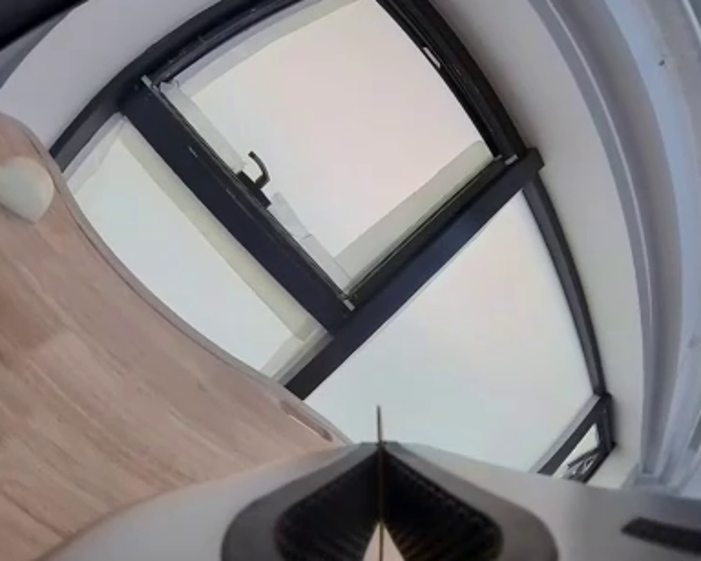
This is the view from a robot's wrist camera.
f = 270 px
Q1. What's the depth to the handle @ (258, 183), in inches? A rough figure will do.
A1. roughly 27 in

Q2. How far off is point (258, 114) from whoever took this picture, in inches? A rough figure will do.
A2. roughly 26 in

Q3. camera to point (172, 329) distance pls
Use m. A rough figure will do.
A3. roughly 0.30 m

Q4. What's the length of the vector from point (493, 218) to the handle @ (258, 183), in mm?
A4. roughly 768 mm

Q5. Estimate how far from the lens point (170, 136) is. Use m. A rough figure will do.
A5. roughly 0.58 m

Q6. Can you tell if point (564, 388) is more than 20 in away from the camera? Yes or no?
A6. yes

